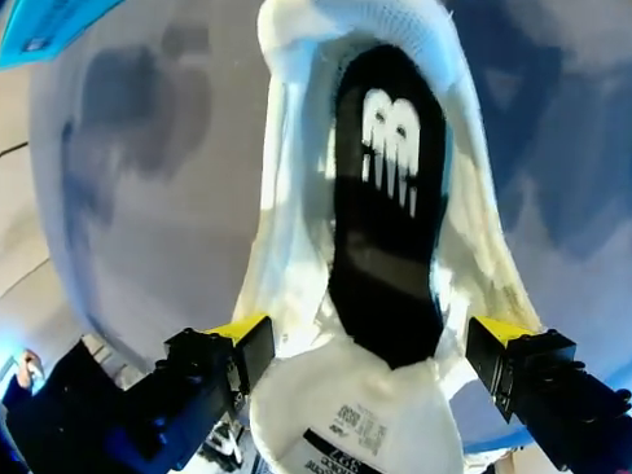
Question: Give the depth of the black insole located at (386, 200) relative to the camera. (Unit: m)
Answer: 0.130 m

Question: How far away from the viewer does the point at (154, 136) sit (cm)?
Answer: 20.0 cm

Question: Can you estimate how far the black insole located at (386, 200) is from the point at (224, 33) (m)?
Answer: 0.165 m

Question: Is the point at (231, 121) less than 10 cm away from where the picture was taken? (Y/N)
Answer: N

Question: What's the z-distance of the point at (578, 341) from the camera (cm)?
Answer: 17.3 cm

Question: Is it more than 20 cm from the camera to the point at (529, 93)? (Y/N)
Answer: N

